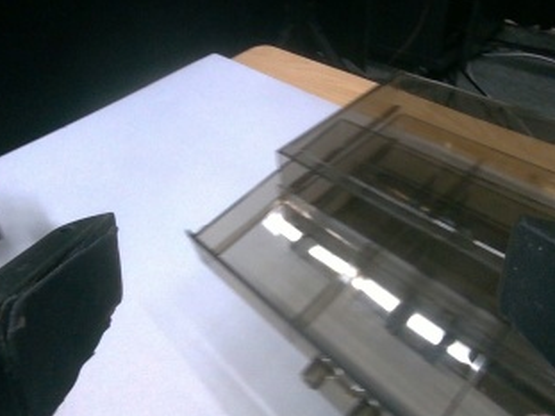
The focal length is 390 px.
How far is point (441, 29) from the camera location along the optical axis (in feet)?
4.567

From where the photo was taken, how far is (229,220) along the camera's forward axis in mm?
228

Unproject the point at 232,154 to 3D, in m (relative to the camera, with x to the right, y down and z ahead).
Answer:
(-0.049, -0.059, 0.424)

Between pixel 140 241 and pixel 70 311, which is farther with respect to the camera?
pixel 140 241

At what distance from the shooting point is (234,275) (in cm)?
19.6

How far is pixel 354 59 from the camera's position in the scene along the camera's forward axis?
1622mm

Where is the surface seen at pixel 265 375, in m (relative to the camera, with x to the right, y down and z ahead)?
(-0.008, 0.110, 0.254)

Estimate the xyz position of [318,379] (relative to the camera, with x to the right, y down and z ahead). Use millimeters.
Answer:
(18, 74, 167)

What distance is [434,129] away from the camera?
0.298m

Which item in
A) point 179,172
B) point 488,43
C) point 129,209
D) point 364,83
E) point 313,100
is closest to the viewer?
point 129,209

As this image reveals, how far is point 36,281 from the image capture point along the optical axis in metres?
0.061

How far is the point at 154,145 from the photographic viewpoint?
453 mm

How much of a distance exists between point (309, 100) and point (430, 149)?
21.5cm

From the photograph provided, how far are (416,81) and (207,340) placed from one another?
0.245 m

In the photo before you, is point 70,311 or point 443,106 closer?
point 70,311

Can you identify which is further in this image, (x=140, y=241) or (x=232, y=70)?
(x=232, y=70)

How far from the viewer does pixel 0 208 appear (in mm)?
404

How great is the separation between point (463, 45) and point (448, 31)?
0.341ft

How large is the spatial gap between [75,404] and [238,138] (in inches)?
11.71

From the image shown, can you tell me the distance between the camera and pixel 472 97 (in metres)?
0.270

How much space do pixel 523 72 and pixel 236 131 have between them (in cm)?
156.8

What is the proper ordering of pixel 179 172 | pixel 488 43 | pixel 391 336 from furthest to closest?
pixel 488 43
pixel 179 172
pixel 391 336

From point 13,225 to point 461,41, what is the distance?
5.337 ft
